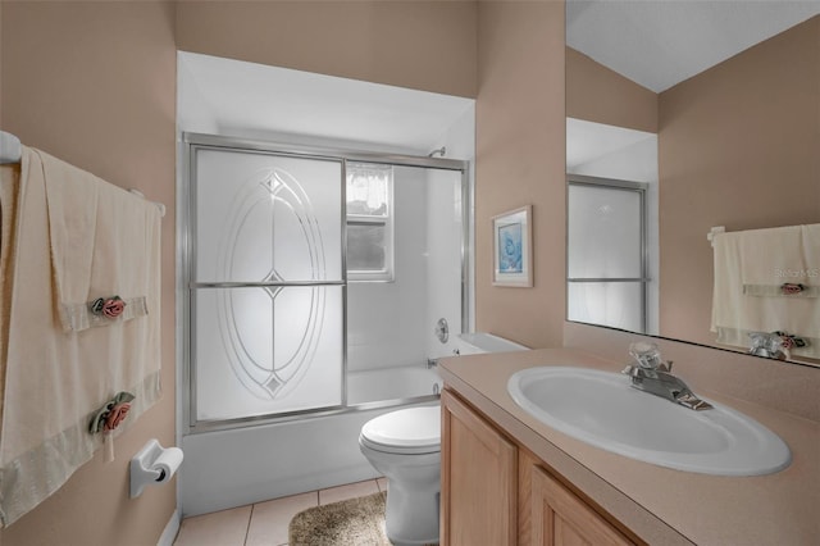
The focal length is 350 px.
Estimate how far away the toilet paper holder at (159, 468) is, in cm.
130.2
